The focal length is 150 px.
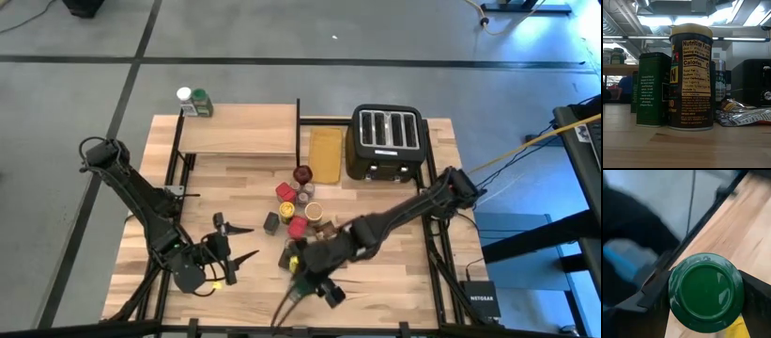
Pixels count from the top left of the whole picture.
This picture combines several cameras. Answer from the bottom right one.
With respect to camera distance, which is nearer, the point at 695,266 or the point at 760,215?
the point at 695,266

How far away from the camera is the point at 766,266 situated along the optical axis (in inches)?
12.29

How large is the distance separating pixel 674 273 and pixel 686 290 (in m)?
0.012

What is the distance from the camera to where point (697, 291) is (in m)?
0.080

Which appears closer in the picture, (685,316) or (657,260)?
(685,316)

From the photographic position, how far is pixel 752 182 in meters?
0.427

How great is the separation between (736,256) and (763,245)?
69 mm

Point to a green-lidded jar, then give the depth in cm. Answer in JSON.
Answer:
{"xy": [706, 290], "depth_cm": 8.0}

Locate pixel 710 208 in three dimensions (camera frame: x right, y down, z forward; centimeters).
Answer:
(6.0, -11.8, 39.3)

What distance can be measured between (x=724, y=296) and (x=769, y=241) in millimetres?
312

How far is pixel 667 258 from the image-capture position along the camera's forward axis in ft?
1.005

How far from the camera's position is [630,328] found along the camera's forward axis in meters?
0.047

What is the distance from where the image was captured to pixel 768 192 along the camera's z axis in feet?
1.326

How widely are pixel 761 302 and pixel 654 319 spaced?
0.050 meters

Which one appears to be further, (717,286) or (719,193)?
(719,193)

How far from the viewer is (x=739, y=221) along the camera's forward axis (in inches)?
14.51

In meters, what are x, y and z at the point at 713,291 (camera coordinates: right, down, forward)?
(0.014, 0.020, 0.079)

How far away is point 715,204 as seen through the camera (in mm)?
398
